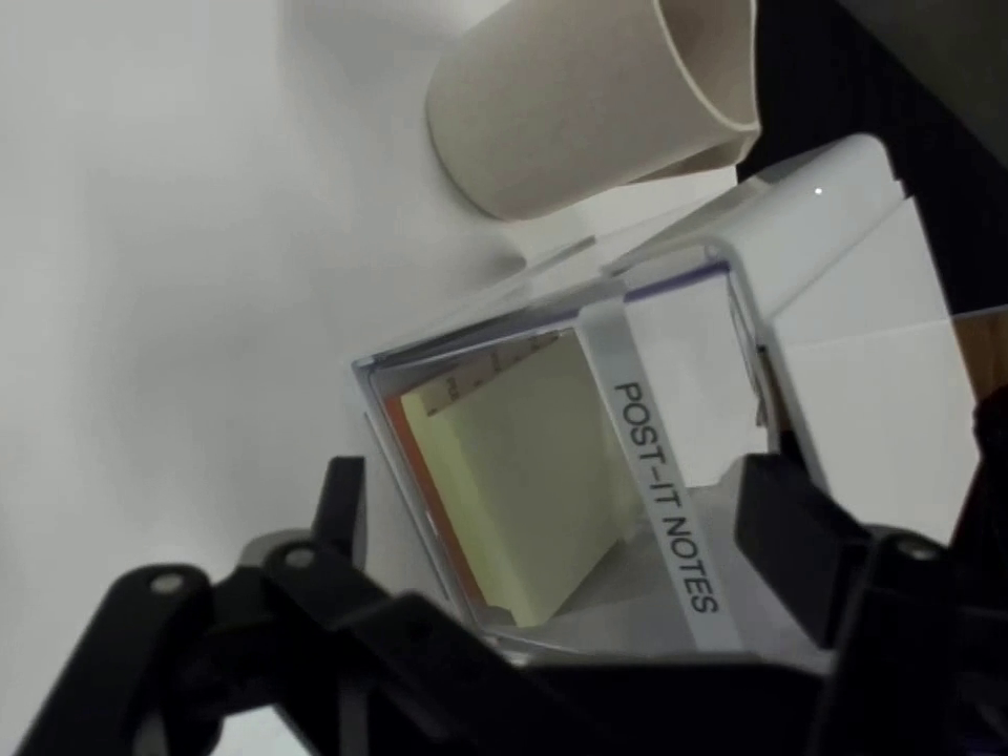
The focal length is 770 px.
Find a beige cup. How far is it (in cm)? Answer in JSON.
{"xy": [594, 90], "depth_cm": 24.8}
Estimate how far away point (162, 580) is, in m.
0.110
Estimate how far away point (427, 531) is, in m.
0.248
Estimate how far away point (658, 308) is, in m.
0.180
